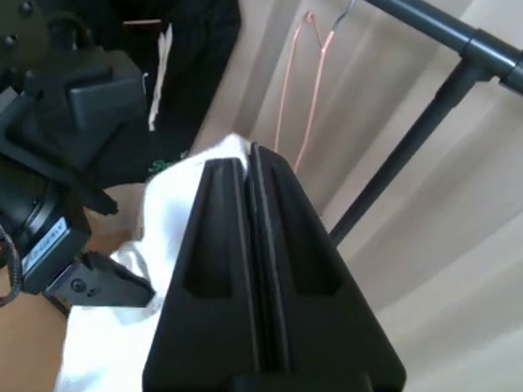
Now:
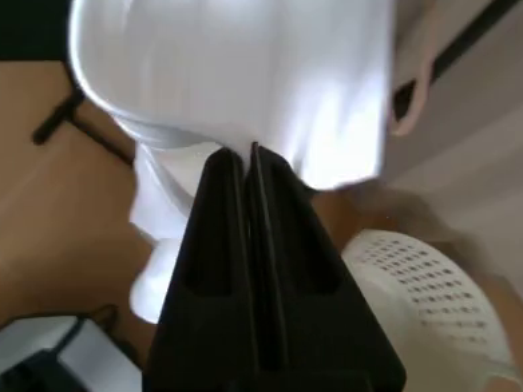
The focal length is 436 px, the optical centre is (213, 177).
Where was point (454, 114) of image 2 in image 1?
[376, 281]
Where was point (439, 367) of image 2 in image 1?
out of view
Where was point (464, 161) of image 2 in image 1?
[391, 327]
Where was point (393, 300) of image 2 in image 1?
out of view
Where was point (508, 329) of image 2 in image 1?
out of view
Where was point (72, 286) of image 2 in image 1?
out of view
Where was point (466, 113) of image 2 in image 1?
[385, 280]
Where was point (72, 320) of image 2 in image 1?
out of view
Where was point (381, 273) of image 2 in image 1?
out of view
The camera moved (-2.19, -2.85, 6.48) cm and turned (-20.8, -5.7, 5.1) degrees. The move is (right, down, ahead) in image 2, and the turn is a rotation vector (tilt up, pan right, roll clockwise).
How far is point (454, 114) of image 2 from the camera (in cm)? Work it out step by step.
In image 1: (376, 281)
Lens distortion: small
With the camera's turn undone = (376, 281) rotated by (20.8, 5.7, -5.1) degrees = (427, 104)
Shift in x = 427 - 454 = -27 px
Pixels from centre = 427 - 213 = 214 px
Depth = (focal length * move right - pixels from centre * move ahead) / shift = (436 * (-2.19) - 214 * 6.48) / (-27) = (-954.84 - 1386.72) / (-27) = -2341.56 / (-27) = 86.7 cm
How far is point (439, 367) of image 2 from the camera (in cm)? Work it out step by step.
In image 1: out of view, so can't triangulate
Depth: about 105.7 cm
